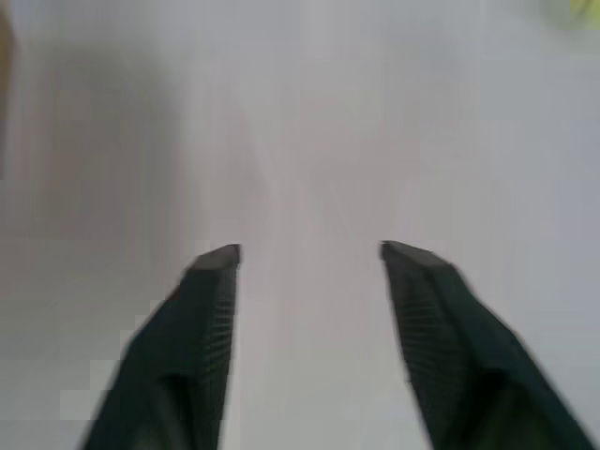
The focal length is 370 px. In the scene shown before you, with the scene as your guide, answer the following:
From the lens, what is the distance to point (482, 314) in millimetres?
65

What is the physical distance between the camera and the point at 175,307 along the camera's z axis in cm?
6.7

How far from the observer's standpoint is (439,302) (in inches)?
2.65

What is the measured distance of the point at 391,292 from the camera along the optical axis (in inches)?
3.63

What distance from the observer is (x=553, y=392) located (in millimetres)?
61

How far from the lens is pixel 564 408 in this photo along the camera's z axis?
0.060 metres

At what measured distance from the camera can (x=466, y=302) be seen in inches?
2.66

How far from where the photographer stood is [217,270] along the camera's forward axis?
7.6cm

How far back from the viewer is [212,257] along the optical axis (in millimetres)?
83
